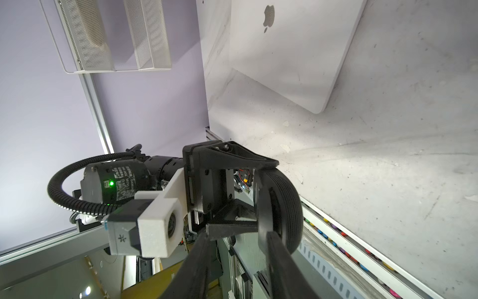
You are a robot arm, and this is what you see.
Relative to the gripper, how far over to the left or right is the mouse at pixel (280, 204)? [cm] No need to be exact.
3 centimetres to the right

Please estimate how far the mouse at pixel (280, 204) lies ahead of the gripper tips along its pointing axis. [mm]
~34 millimetres

